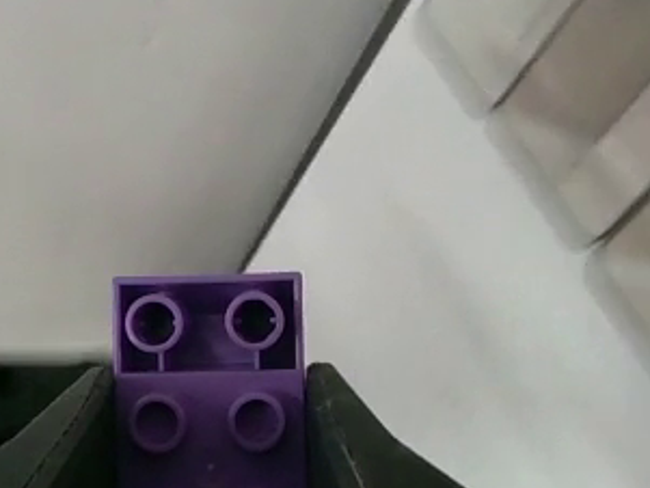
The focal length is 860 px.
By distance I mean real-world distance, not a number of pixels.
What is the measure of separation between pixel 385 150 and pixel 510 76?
0.392 ft

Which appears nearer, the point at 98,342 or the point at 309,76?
the point at 309,76

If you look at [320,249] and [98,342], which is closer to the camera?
[320,249]

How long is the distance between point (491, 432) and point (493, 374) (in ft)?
0.09

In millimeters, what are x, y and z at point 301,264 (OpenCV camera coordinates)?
(-16, 13, 549)

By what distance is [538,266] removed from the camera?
0.39 m

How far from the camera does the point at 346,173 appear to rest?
1.713 ft

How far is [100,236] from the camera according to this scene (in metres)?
0.65

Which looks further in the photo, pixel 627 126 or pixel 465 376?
pixel 465 376

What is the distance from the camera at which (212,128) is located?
0.62 metres

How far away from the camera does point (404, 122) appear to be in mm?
482

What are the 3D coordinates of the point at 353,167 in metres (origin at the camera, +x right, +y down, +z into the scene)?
(0.016, -0.046, 0.517)

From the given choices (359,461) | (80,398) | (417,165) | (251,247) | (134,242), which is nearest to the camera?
(359,461)

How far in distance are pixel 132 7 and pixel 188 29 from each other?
0.04m

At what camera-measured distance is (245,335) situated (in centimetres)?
13.7

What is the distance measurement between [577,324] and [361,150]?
0.637 feet

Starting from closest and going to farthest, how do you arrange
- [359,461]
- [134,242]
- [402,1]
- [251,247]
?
[359,461], [402,1], [134,242], [251,247]

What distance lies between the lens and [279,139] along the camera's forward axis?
2.142ft

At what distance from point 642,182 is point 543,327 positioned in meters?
0.07

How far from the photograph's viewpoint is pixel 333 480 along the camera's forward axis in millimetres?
98

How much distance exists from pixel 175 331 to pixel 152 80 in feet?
1.54

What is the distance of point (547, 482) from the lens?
0.36 metres

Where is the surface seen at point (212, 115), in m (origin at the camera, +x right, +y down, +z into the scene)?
(-0.081, -0.093, 0.614)
